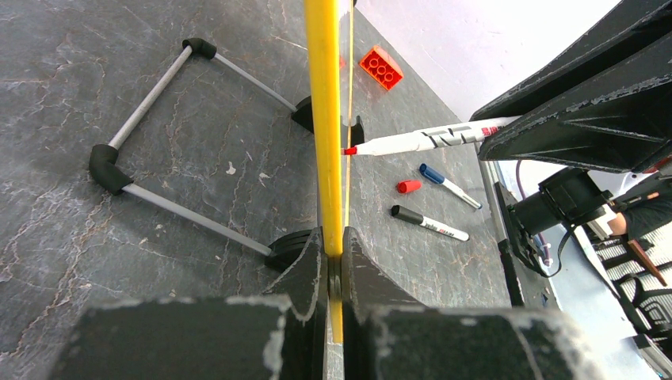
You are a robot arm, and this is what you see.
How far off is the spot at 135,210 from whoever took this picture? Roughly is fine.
Roughly 17 centimetres
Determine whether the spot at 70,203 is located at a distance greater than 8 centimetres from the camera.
Yes
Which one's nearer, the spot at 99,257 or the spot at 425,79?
The spot at 99,257
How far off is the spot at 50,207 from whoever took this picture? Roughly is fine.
Roughly 14 centimetres
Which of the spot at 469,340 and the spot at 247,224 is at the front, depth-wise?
The spot at 469,340
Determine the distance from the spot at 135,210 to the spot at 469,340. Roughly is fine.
Roughly 17 centimetres
